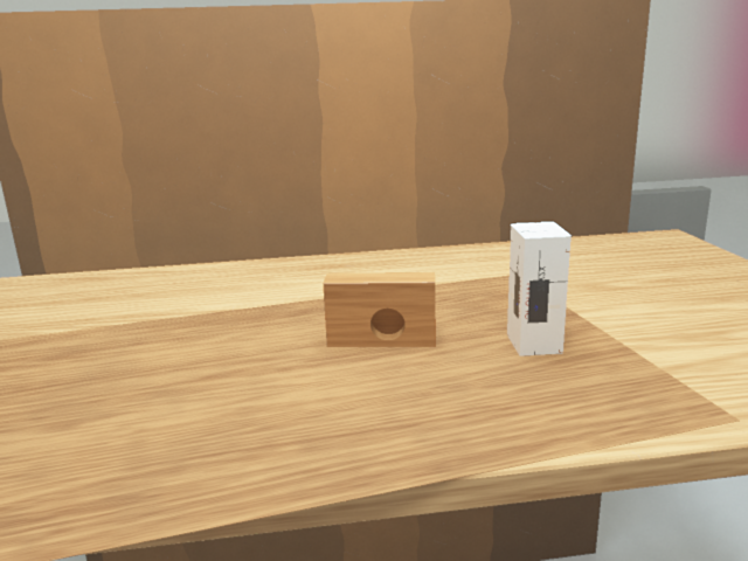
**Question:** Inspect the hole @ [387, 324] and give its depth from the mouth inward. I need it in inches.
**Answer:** 0.6

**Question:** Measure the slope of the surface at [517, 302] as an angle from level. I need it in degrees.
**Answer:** 90

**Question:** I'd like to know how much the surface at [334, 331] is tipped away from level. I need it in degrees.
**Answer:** 90

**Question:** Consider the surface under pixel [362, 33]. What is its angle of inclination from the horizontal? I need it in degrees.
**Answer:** 90

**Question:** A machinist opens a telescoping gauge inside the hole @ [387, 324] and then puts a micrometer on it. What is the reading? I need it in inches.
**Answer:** 1.4

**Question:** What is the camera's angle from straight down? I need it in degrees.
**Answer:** 71

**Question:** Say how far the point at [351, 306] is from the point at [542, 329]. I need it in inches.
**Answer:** 7.6

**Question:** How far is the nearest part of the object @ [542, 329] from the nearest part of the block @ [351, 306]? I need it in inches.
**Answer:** 3.0

